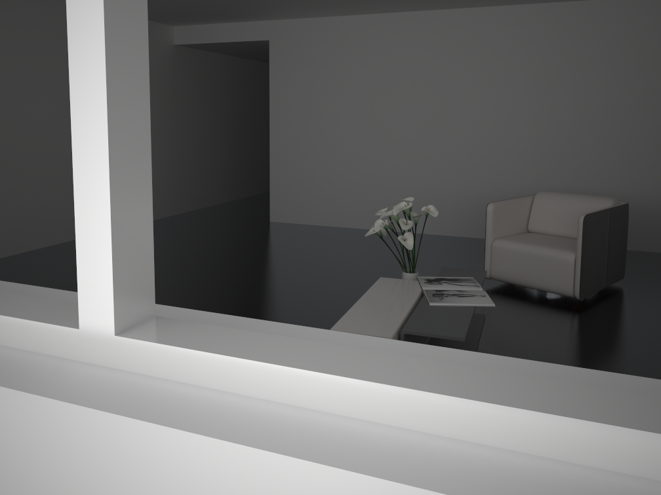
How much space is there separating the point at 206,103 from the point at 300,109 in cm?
196

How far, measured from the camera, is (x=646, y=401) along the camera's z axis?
32.0 inches

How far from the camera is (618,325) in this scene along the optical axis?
3.79 metres

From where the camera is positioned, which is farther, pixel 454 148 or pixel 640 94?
pixel 454 148

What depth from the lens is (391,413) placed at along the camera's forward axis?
0.86m

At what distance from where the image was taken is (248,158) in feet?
31.0

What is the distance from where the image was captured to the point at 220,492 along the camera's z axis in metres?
1.42

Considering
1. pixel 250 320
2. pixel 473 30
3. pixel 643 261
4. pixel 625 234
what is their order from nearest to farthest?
pixel 250 320, pixel 625 234, pixel 643 261, pixel 473 30

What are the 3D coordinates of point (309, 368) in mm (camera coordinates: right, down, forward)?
(-32, 183, 904)

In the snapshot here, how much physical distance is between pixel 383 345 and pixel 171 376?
402 millimetres

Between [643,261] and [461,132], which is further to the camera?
[461,132]

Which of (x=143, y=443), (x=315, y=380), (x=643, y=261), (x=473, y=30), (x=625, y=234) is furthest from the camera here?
(x=473, y=30)

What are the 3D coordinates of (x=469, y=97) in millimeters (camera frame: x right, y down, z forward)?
(1515, -1629, 6129)

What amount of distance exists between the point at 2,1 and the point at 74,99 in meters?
5.18

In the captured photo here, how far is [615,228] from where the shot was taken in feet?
14.4

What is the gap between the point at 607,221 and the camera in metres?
4.26

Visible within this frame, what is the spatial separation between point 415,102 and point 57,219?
13.2 feet

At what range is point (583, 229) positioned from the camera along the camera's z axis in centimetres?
399

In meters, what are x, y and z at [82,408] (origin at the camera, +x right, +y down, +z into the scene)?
(-0.64, 0.41, 1.54)

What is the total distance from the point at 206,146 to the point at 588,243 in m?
5.74

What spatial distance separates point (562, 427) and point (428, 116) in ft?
19.2

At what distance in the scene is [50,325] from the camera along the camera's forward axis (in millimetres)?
1082

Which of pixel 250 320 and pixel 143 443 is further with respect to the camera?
pixel 143 443
